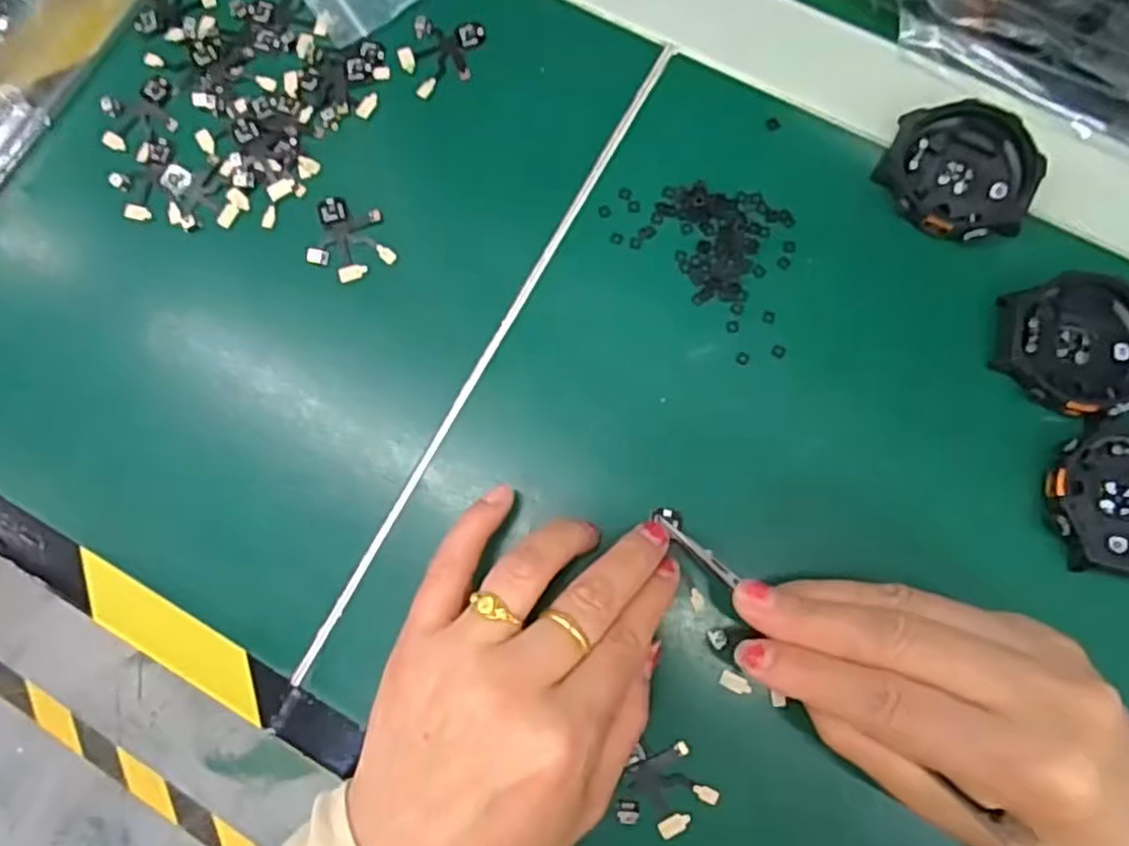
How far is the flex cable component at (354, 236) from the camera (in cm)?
28.8
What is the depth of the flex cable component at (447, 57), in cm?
29.8
